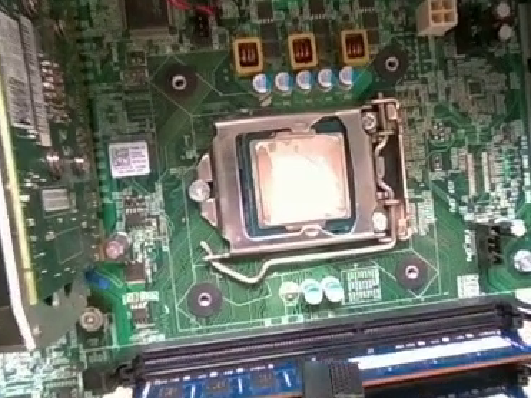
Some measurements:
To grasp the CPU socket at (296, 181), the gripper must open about 5 cm.
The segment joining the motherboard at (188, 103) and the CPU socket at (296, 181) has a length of 5 cm.
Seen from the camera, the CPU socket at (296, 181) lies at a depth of 19 cm.
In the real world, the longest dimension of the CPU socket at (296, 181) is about 8 cm.
